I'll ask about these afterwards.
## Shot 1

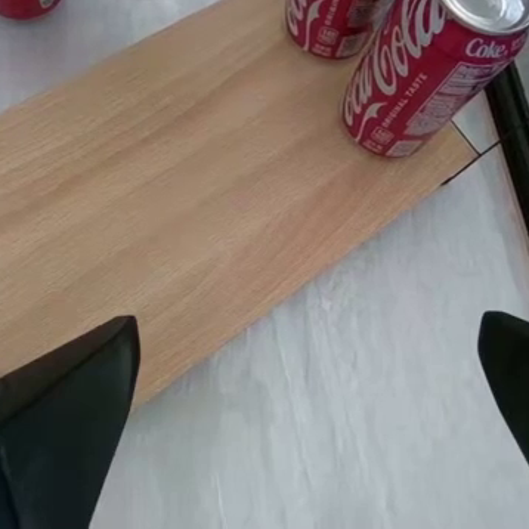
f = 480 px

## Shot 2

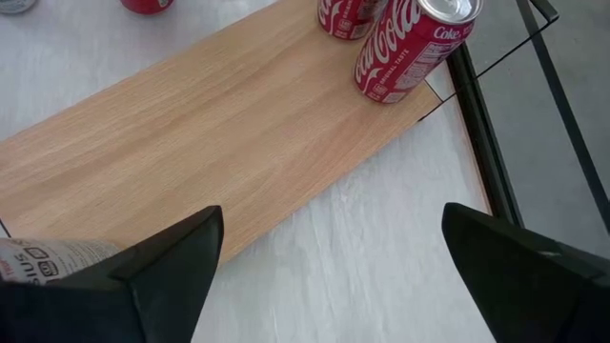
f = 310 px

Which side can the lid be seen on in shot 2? right
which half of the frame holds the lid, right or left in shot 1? right
